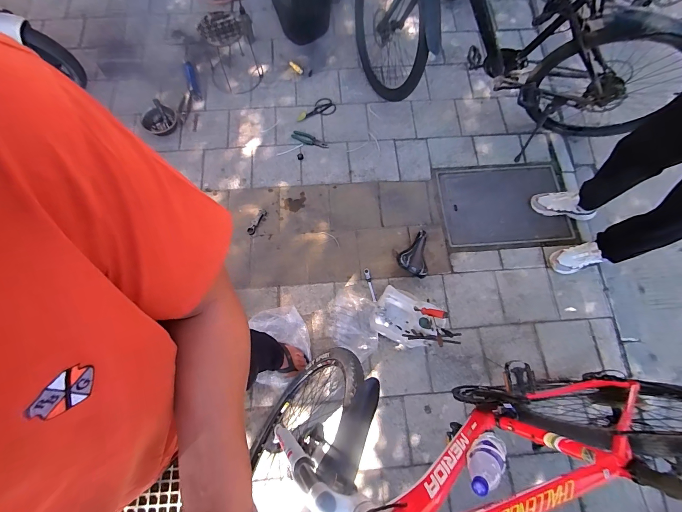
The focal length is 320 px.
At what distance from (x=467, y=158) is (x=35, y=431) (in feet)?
5.685

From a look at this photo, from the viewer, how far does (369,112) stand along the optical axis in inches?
65.23

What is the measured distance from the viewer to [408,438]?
4.019 feet

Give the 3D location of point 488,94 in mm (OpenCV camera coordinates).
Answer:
(806, -882, 1726)

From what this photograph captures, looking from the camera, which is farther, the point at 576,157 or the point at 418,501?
the point at 576,157

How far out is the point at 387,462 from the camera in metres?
1.195

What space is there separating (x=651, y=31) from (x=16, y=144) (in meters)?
1.658

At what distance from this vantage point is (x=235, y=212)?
147.8cm

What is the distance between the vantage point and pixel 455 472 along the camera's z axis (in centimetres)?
65.8

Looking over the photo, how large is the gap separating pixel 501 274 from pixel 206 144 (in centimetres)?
155.7

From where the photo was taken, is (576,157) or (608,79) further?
(576,157)

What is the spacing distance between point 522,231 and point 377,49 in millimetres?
1206

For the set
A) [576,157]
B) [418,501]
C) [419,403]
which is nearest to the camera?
[418,501]

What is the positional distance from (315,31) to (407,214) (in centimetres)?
121.6

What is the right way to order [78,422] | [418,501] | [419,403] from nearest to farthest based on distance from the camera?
1. [78,422]
2. [418,501]
3. [419,403]

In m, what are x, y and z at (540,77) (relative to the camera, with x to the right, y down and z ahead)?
(0.880, -0.788, 1.391)

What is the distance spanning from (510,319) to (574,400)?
0.381 m

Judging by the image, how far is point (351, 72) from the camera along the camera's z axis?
1736 millimetres

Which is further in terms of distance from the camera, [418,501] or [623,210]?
[623,210]

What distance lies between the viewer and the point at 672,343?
4.516 ft

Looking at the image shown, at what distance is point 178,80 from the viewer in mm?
1755

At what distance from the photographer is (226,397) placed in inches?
13.17

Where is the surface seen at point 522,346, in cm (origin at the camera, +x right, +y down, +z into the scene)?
(75.2, 37.6, 130.5)
